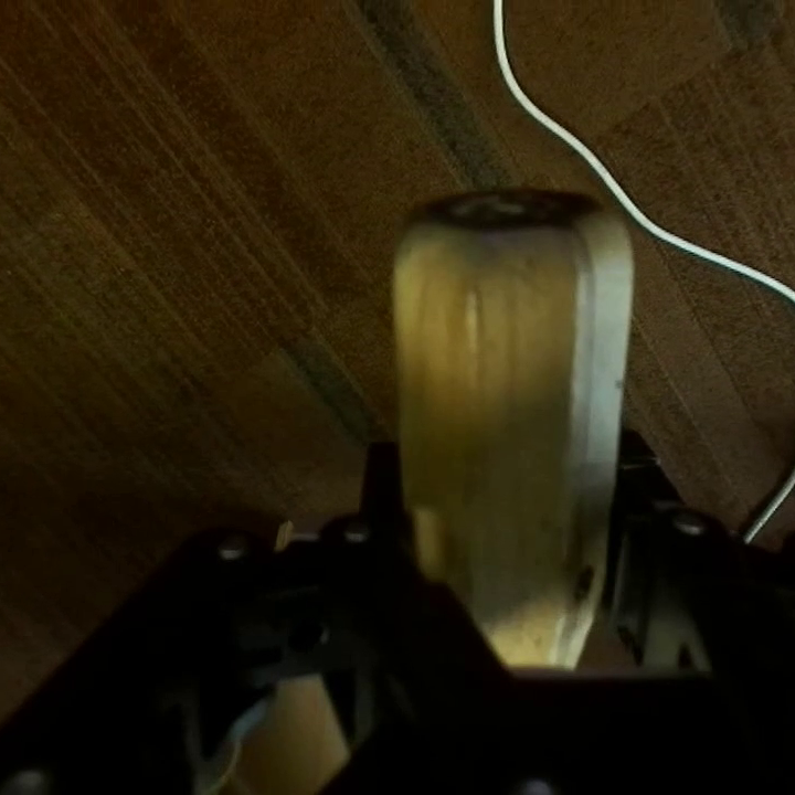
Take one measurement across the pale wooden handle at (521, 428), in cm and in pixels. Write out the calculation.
True size: about 3.6 cm
Endpoints: (398, 418), (618, 436)
Apparent size = sqrt((618 - 398)^2 + (436 - 418)^2) = 221 px
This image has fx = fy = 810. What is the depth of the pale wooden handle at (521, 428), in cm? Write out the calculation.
Depth = focal length * true size / apparent size = 810 * 3.6 / 221 = 13.2 cm
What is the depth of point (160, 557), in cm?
118.4
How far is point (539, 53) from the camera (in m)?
0.902
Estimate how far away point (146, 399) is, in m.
1.079
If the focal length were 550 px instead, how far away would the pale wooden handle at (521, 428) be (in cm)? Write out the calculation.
Depth = focal length * true size / apparent size = 550 * 3.6 / 221 = 9.0 cm
